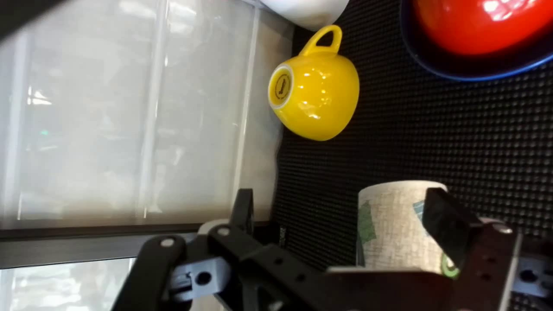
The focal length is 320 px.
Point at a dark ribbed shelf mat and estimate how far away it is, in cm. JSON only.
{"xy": [432, 130], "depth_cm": 24.1}
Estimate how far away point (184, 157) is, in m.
0.34
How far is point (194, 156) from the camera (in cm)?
34.7
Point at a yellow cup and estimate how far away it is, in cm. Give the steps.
Position in the image: (322, 95)
Edges: (282, 123), (351, 62)
Apparent size = sqrt((351 - 282)**2 + (123 - 62)**2) = 92 px
Physical size ~ 9.0 cm
Distance = focal length * physical size / apparent size = 320 * 9.0 / 92 = 31.3 cm
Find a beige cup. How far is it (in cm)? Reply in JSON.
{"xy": [397, 225], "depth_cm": 19.4}
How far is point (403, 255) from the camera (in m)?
0.19
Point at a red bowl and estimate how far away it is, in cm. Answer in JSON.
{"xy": [479, 26], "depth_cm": 18.2}
